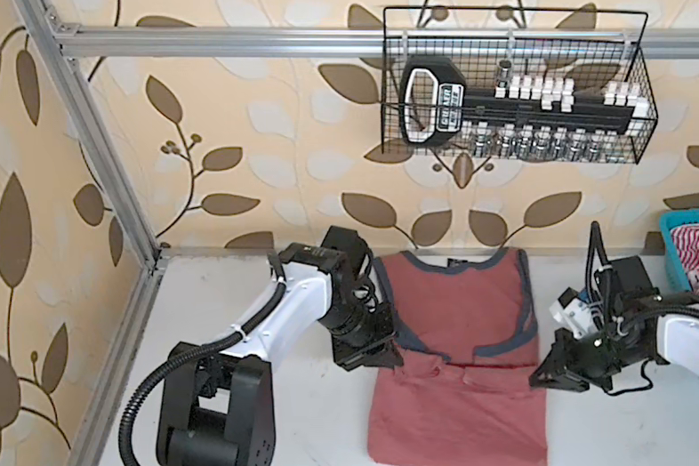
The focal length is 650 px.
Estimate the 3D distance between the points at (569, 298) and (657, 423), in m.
0.254
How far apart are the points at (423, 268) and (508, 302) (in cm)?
17.1
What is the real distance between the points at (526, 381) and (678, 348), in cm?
29.2
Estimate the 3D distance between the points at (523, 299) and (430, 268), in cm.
18.0
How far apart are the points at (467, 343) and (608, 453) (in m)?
0.282
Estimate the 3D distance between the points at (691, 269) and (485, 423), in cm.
46.9
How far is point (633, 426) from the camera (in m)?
0.998
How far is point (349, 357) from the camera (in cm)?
89.3
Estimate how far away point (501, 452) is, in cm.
94.2
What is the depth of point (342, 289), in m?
0.773
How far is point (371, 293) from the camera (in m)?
0.896
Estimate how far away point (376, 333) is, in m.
0.889
